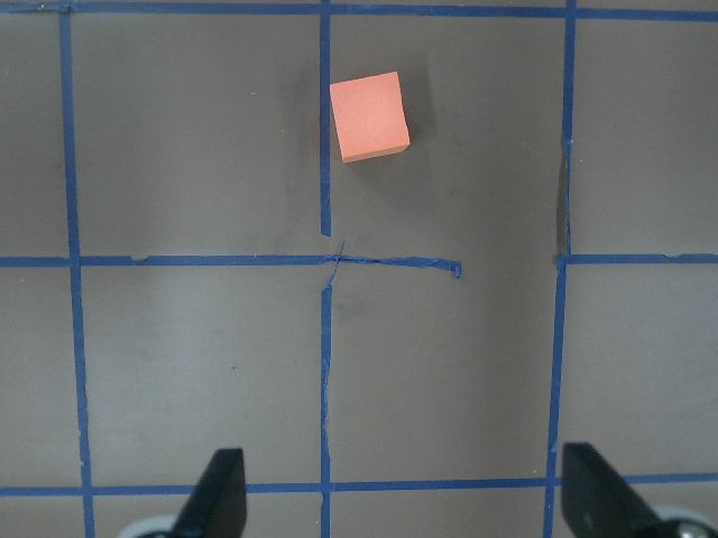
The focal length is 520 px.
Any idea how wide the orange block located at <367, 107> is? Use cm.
5.9
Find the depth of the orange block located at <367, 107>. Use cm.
45.0
